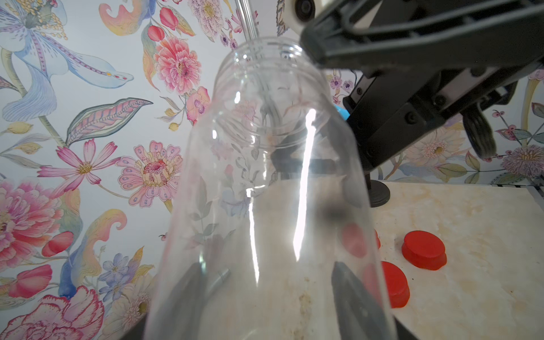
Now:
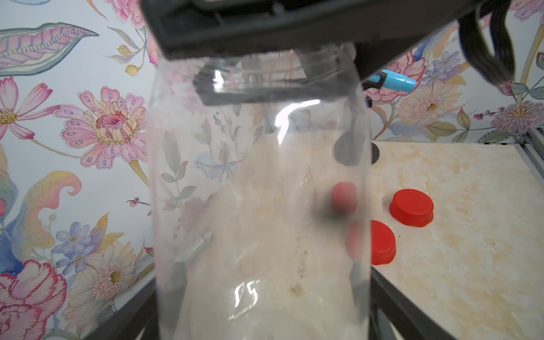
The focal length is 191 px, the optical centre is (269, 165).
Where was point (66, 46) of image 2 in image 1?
[130, 113]
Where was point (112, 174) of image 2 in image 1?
[151, 211]
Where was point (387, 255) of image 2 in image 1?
[400, 299]
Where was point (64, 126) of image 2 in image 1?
[121, 173]
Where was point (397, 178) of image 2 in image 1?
[408, 219]
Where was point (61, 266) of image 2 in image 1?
[103, 293]
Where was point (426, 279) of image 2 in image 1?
[442, 326]
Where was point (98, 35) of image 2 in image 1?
[152, 103]
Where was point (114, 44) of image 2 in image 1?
[163, 108]
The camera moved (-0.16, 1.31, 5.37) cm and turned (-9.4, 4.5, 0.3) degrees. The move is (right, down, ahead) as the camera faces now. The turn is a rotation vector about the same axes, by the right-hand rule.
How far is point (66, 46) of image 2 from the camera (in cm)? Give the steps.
In image 1: (130, 113)
Lens distortion: small, but non-square pixels can throw off triangulation
Depth by eye ≈ 29.8 cm
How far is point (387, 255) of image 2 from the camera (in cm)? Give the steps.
In image 1: (400, 299)
Lens distortion: small, but non-square pixels can throw off triangulation
Depth by eye ≈ 32.7 cm
